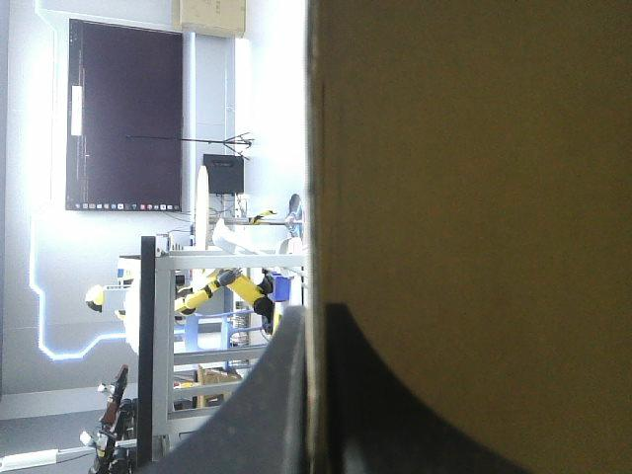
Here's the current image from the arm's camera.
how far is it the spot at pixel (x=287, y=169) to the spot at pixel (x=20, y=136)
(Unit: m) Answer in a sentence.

As the crow flies, the spot at pixel (x=287, y=169) to the spot at pixel (x=20, y=136) is 3.03 m.

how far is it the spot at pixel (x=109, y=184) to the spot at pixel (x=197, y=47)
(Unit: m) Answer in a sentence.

As the crow flies, the spot at pixel (x=109, y=184) to the spot at pixel (x=197, y=47) is 1.85 m.

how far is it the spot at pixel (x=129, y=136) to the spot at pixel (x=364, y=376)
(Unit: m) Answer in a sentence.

As the crow flies, the spot at pixel (x=129, y=136) to the spot at pixel (x=364, y=376) is 5.82 m.

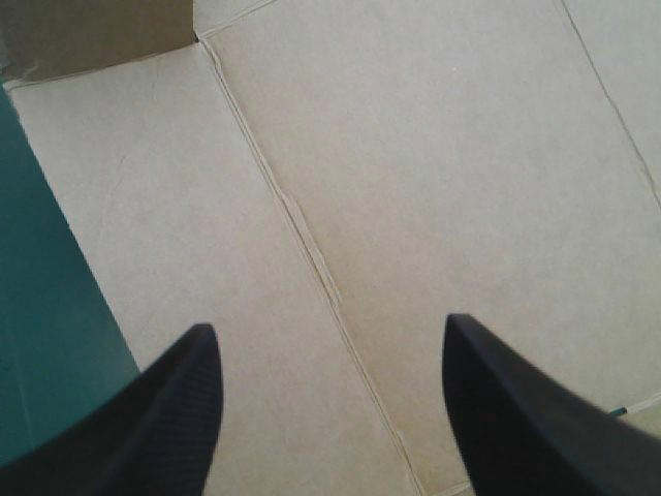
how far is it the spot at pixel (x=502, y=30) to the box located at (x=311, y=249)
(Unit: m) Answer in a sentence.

As the crow flies, the spot at pixel (x=502, y=30) to the box located at (x=311, y=249) is 0.15 m.

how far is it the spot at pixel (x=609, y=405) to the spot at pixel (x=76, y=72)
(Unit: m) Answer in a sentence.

As the crow flies, the spot at pixel (x=609, y=405) to the spot at pixel (x=76, y=72) is 0.33 m.

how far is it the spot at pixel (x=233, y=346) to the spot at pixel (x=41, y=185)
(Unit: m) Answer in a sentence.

As the crow flies, the spot at pixel (x=233, y=346) to the spot at pixel (x=41, y=185) is 0.14 m.

